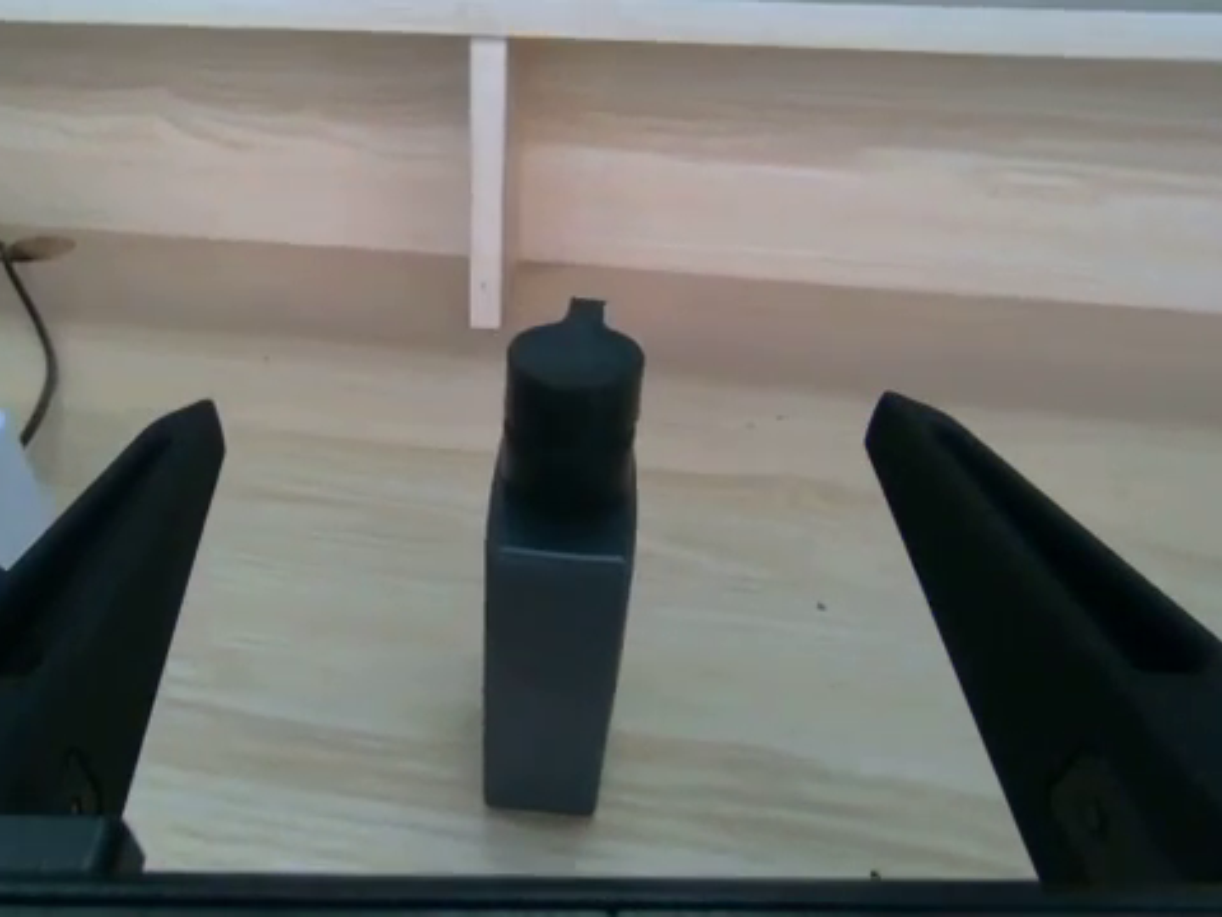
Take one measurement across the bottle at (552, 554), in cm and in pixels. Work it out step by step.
Physical size ~ 3.3 cm
Edge pixels: (484, 549), (632, 561)
Size in the image = sqrt((632 - 484)**2 + (561 - 549)**2) = 148 px
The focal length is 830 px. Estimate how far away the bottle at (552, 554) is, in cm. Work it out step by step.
Distance from the camera = focal length * physical size / size in the image = 830 * 3.3 / 148 = 18.5 cm
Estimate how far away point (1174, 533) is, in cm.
35.1
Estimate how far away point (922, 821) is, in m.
0.25
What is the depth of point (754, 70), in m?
0.46
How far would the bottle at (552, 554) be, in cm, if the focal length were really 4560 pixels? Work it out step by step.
Distance from the camera = focal length * physical size / size in the image = 4560 * 3.3 / 148 = 101.7 cm
